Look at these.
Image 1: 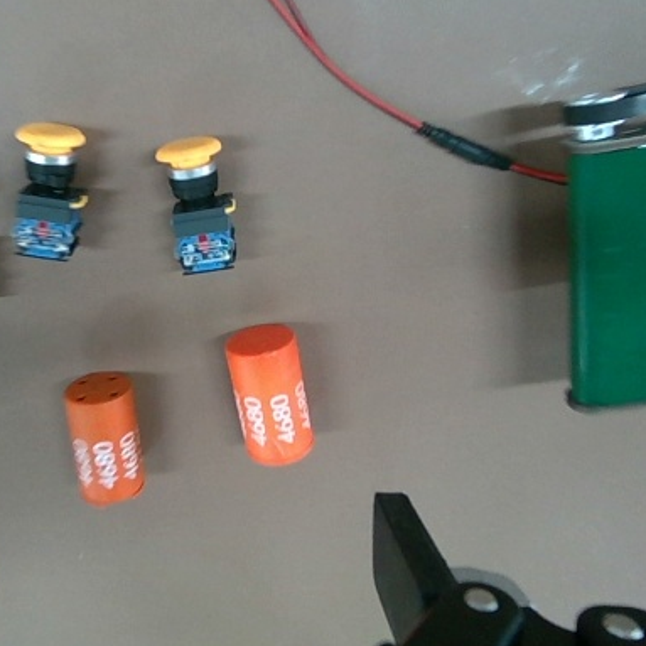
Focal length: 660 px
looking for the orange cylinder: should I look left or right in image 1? left
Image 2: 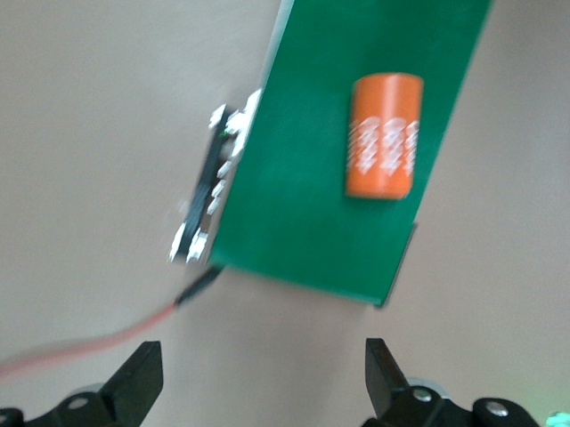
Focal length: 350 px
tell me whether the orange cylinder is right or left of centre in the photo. right
